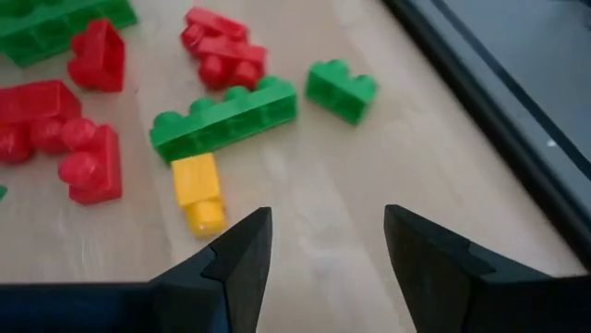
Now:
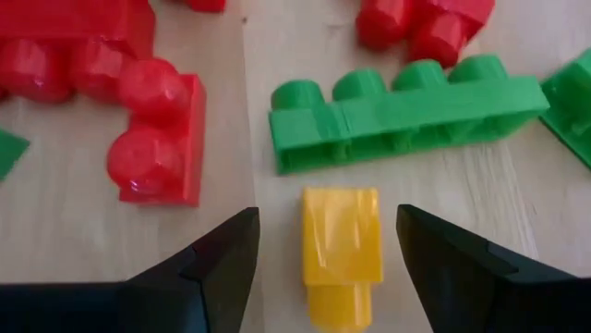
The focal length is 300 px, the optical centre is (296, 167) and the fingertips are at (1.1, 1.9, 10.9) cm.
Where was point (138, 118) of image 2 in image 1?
[74, 150]
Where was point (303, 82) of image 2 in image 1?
[168, 112]
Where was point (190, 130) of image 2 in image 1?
[108, 153]
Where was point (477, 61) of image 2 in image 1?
[265, 80]
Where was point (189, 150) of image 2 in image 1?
[109, 162]
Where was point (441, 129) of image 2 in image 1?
[255, 119]
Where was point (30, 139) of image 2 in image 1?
[7, 186]
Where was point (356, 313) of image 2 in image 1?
[207, 214]
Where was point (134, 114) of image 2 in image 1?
[71, 148]
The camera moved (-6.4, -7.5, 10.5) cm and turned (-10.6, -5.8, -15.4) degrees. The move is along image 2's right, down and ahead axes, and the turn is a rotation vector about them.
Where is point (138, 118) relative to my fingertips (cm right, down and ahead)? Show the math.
In image 1: (74, 150)
Lens distortion: small
With the camera's turn undone = (74, 150) rotated by (10.6, 5.8, 15.4) degrees = (128, 43)
Shift in y = 43 − 118 = -75 px
Pixels from centre = 43 − 167 = -124 px
Depth = (focal length × move down − pixels from centre × move ahead) ÷ shift = (300 × (-7.5) − (-124) × 10.5) ÷ (-75) = (-2250 − (-1302)) ÷ (-75) = -948 ÷ (-75) = 12.6 cm
Right of the camera = (x − centre x) × depth ÷ focal length = (138 − 296) × 12.6 ÷ 300 = -6.6 cm
Down from the camera = (y − centre y) × depth ÷ focal length = (118 − 167) × 12.6 ÷ 300 = -2.1 cm
Offset = (right, down, depth) − fingertips = (-6.6, -2.1, 12.6) − (1.1, 1.9, 10.9) = (-7.7, -4.0, 1.7) cm
Would the fingertips close on that exact spot? no
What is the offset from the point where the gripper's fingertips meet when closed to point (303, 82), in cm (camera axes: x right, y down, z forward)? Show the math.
In image 1: (168, 112)
Lens distortion: small
With the camera's turn undone = (168, 112) rotated by (10.6, 5.8, 15.4) degrees = (222, 26)
Shift in x = 222 − 303 = -81 px
Pixels from centre = 222 − 296 = -74 px
Depth = (focal length × move right − pixels from centre × move ahead) ÷ shift = (300 × (-6.4) − (-74) × 10.5) ÷ (-81) = (-1920 − (-777)) ÷ (-81) = -1143 ÷ (-81) = 14.1 cm
Right of the camera = (x − centre x) × depth ÷ focal length = (303 − 296) × 14.1 ÷ 300 = 0.3 cm
Down from the camera = (y − centre y) × depth ÷ focal length = (82 − 167) × 14.1 ÷ 300 = -4.0 cm
Offset = (right, down, depth) − fingertips = (0.3, -4.0, 14.1) − (1.1, 1.9, 10.9) = (-0.8, -5.9, 3.2) cm
Would the fingertips close on that exact spot? no
